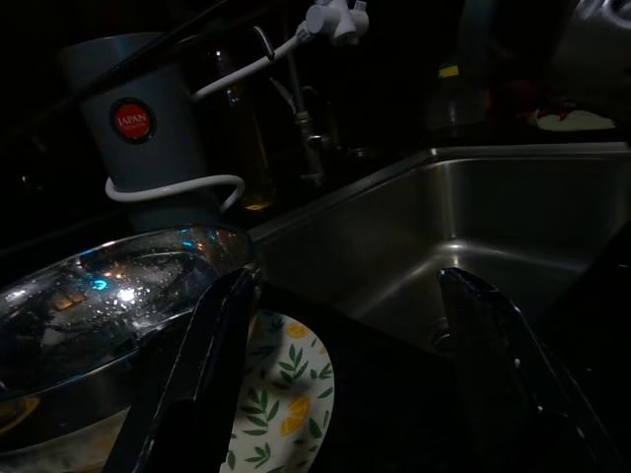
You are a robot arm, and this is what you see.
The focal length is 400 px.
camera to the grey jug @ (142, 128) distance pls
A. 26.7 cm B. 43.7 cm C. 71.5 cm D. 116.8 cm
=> B.
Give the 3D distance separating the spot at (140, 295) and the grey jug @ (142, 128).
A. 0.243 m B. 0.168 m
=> A.
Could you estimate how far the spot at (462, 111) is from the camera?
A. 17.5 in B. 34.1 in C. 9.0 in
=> B.
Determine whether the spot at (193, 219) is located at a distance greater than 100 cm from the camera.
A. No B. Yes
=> A.
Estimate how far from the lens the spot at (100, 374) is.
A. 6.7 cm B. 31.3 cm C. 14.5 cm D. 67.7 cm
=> C.
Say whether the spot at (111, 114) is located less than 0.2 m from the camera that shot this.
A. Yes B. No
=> B.
